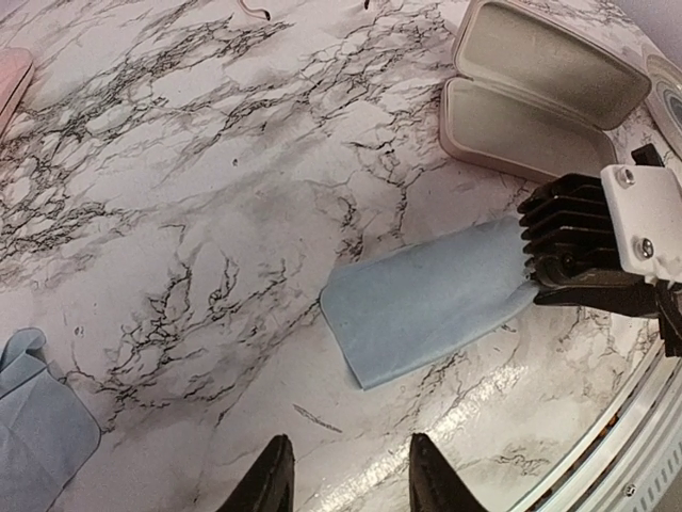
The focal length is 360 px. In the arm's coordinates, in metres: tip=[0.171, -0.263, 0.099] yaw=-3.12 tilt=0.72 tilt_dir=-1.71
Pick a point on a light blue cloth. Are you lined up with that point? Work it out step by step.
Light blue cloth: pixel (401, 309)
Spot straight below the gripper: (329, 410)
Offset right in the picture ≈ 0.041 m
Offset up in the picture ≈ 0.054 m
Picture right, in the arm's axes = (cos(yaw), sin(yaw)) = (cos(-3.12), sin(-3.12)) = (-1.000, -0.022)
Picture up, in the arm's axes = (-sin(yaw), cos(yaw)) = (0.022, -1.000)
Move = offset right · picture right + offset up · picture up = 0.041 · (-1.000, -0.022) + 0.054 · (0.022, -1.000) = (-0.040, -0.055) m
Goal = tip + move = (0.171, -0.263) + (-0.040, -0.055) = (0.131, -0.318) m
Distance to move = √((-0.040)² + (-0.055)²) = 0.068 m
Lined up (within 0.02 m)? 0.068 ≥ 0.02, so no
